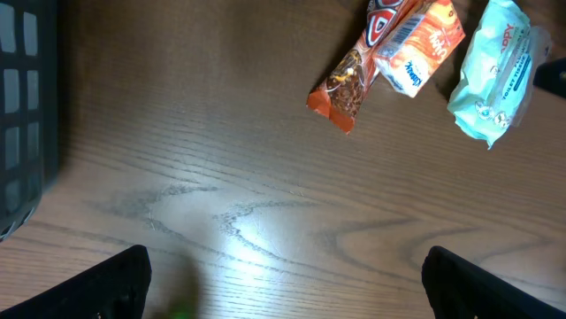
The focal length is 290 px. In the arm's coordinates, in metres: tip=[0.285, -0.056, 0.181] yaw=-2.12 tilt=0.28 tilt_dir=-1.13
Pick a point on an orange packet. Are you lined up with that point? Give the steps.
Orange packet: pixel (427, 35)
Going straight down, the gripper lands at: (253, 152)
Error right in the image ~ 0.140 m
Error up in the image ~ 0.103 m
Image right, in the arm's axes = (cos(yaw), sin(yaw)) = (cos(-2.12), sin(-2.12)) = (-0.522, -0.853)
Image up, in the arm's axes = (-sin(yaw), cos(yaw)) = (0.853, -0.522)
Move = error right * image right + error up * image up = 0.140 * (-0.522, -0.853) + 0.103 * (0.853, -0.522) = (0.015, -0.173) m
Target = tip + move = (0.285, -0.056) + (0.015, -0.173) = (0.300, -0.229) m
Distance to move = sqrt(0.015**2 + (-0.173)**2) = 0.174 m
Lined up (within 0.02 m)? 0.174 >= 0.02, so no
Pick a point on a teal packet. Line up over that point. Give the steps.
Teal packet: pixel (509, 45)
Going straight down, the gripper lands at: (253, 152)
Error right in the image ~ 0.225 m
Error up in the image ~ 0.100 m
Image right, in the arm's axes = (cos(yaw), sin(yaw)) = (cos(-2.12), sin(-2.12)) = (-0.522, -0.853)
Image up, in the arm's axes = (-sin(yaw), cos(yaw)) = (0.853, -0.522)
Move = error right * image right + error up * image up = 0.225 * (-0.522, -0.853) + 0.100 * (0.853, -0.522) = (-0.032, -0.244) m
Target = tip + move = (0.285, -0.056) + (-0.032, -0.244) = (0.253, -0.300) m
Distance to move = sqrt((-0.032)**2 + (-0.244)**2) = 0.246 m
Lined up before moving (within 0.02 m)? 0.246 >= 0.02, so no
